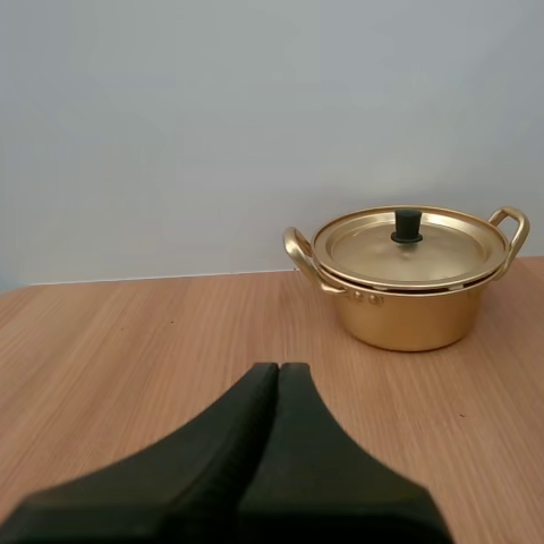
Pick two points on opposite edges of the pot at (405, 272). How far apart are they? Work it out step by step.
Physical span ≈ 12.2 cm
Edge pixels: (406, 206), (406, 350)
Span in the image = 350 - 206 = 144 px
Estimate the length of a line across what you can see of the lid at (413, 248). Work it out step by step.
Physical span ≈ 16.2 cm
Edge pixels: (314, 248), (508, 248)
Span in the image = 508 - 314 = 194 px
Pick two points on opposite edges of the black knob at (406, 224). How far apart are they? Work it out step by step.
Physical span ≈ 2.9 cm
Edge pixels: (406, 209), (406, 243)
Span in the image = 243 - 209 = 34 px
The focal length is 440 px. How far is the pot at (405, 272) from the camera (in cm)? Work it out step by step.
Distance = focal length * physical span / span in the image = 440 * 12.2 / 144 = 37.3 cm
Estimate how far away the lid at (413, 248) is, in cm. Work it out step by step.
Distance = focal length * physical span / span in the image = 440 * 16.2 / 194 = 36.7 cm
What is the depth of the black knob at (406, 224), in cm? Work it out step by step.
Distance = focal length * physical span / span in the image = 440 * 2.9 / 34 = 37.5 cm
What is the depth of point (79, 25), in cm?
38.0
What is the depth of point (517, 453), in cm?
27.4
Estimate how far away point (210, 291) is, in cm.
47.2
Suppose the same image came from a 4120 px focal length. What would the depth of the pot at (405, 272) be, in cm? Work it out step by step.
Distance = focal length * physical span / span in the image = 4120 * 12.2 / 144 = 349.1 cm
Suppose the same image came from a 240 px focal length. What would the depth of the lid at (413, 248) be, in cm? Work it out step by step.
Distance = focal length * physical span / span in the image = 240 * 16.2 / 194 = 20.0 cm
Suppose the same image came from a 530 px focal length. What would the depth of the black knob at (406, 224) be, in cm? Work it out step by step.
Distance = focal length * physical span / span in the image = 530 * 2.9 / 34 = 45.2 cm
